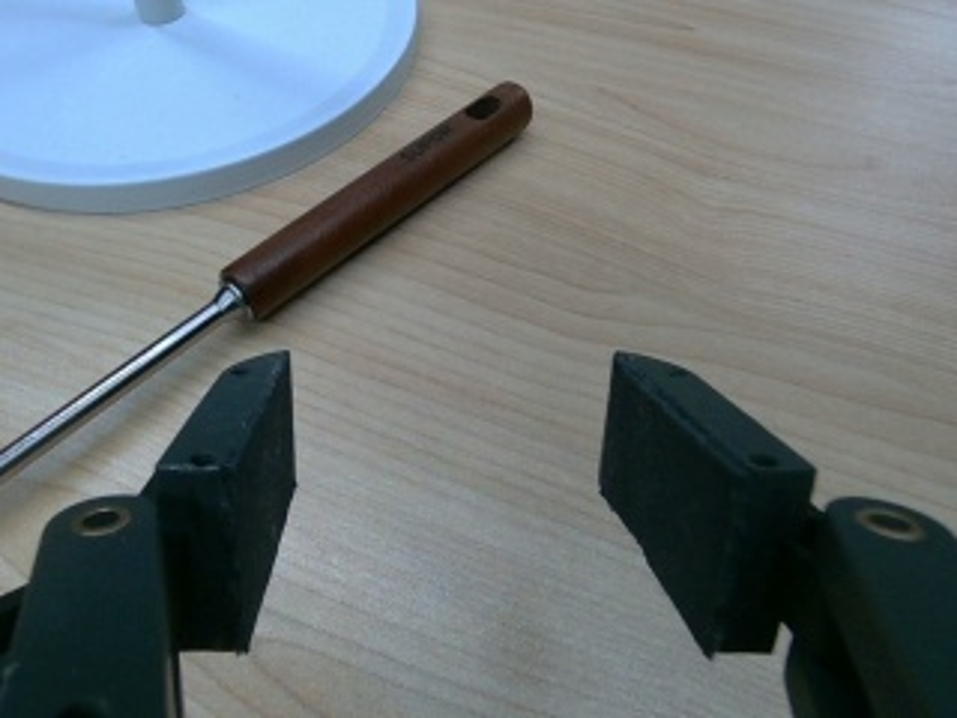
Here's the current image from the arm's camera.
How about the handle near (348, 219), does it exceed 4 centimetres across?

Nope

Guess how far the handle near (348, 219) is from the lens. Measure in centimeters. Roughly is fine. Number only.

19

